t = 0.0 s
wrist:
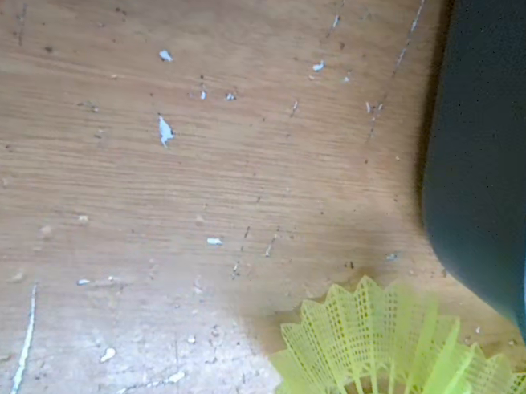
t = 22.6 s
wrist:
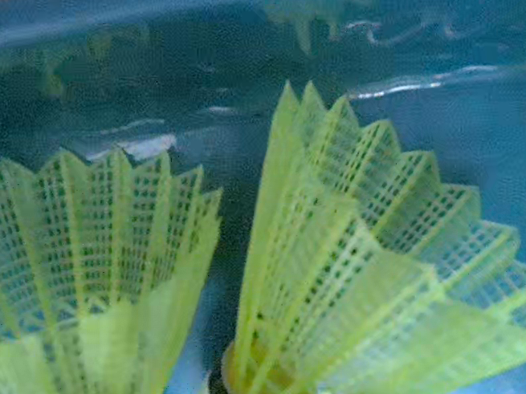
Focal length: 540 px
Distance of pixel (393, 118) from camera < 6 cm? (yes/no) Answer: no
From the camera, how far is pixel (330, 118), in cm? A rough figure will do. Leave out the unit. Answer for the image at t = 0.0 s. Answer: 19
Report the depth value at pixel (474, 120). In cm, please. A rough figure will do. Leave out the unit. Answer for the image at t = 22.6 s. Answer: 12
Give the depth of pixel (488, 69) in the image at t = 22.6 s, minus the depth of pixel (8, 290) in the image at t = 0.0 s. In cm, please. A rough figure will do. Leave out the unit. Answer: -4
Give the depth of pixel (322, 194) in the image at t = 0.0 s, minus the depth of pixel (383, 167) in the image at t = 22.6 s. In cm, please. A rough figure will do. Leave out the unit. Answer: 8
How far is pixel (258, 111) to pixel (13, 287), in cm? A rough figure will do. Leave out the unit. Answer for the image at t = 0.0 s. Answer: 9
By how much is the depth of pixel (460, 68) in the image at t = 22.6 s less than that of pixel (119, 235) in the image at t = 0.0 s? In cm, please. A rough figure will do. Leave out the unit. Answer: 5
